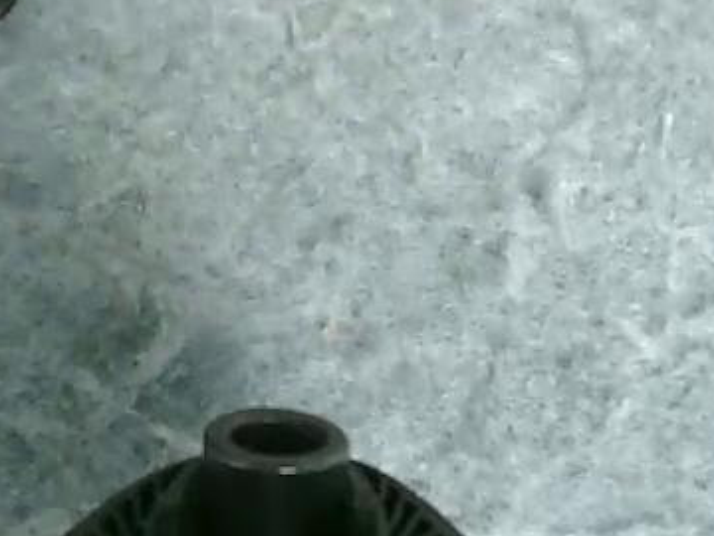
The depth of the surface at column 669, row 378 is 19cm.
The depth of the surface at column 125, row 38 is 20cm.
The depth of the surface at column 52, row 171 is 19cm.
